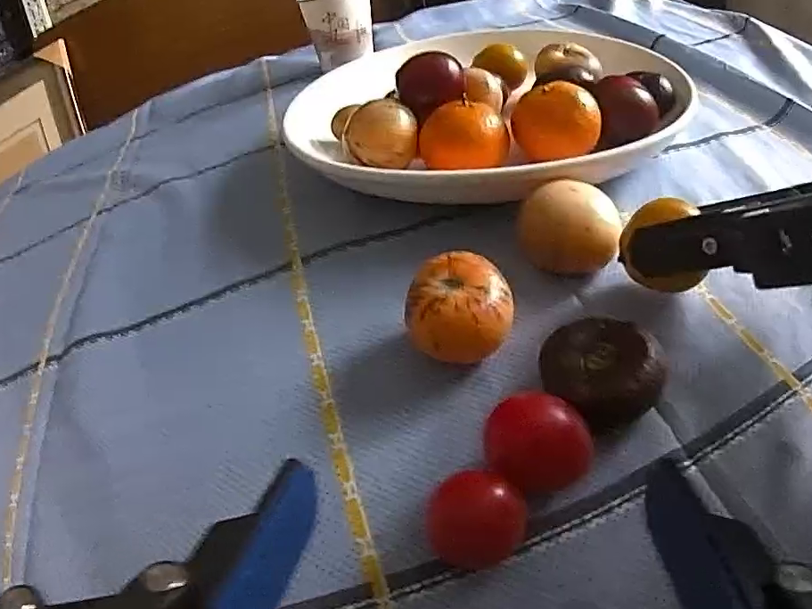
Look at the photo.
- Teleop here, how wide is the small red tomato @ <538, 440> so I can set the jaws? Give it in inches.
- 1.2 in
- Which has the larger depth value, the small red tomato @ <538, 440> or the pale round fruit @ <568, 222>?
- The pale round fruit
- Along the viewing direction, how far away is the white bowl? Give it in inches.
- 14.8 in
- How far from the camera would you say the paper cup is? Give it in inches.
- 17.1 in
